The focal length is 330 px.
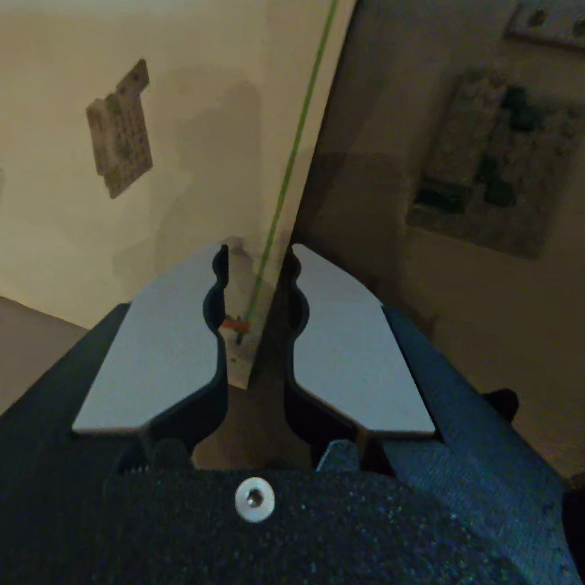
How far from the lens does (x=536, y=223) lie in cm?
13.4

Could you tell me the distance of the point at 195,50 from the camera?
13.6cm

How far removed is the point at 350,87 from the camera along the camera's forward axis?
0.487 ft

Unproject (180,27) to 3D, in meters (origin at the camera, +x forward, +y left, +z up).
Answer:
(0.136, 0.050, 0.119)

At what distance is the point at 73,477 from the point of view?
0.054 m

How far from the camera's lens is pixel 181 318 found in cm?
8.6

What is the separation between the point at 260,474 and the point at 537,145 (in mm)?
155

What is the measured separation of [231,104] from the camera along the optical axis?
0.452 feet

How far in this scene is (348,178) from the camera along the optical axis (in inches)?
5.79

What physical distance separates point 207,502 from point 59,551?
20mm

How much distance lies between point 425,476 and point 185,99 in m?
0.158

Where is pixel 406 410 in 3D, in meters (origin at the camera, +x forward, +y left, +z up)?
(0.071, -0.022, -0.023)

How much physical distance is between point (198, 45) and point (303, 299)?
12.6 cm

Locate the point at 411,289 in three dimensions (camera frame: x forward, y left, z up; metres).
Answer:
(0.143, -0.048, 0.003)

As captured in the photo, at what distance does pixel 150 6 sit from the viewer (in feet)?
0.447

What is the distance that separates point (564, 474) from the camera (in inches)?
5.32

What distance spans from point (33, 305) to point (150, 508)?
0.523 feet
